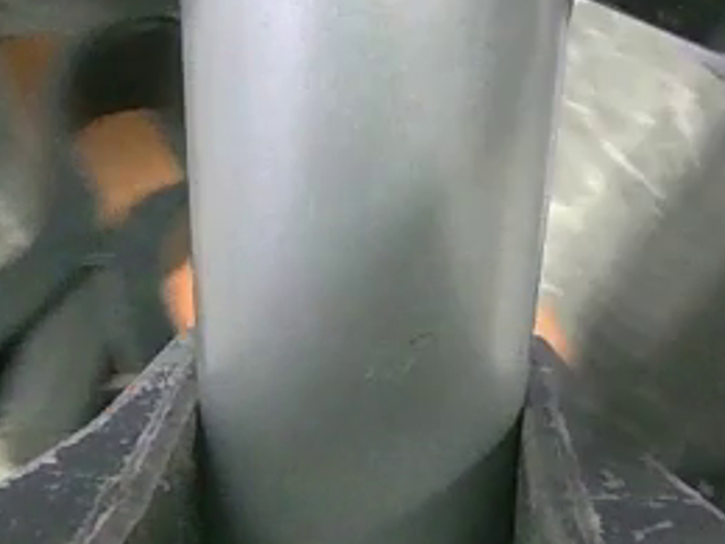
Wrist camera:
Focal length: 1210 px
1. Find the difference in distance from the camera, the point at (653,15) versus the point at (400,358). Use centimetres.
5.0 cm
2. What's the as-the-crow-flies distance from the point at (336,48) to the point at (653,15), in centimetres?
7.6 cm
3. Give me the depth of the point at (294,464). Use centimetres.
10.7 cm
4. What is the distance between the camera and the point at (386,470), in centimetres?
10.6 cm
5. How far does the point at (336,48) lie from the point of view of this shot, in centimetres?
8.9 cm
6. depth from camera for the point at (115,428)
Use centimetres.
10.9 cm
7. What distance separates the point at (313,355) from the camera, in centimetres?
10.1 cm
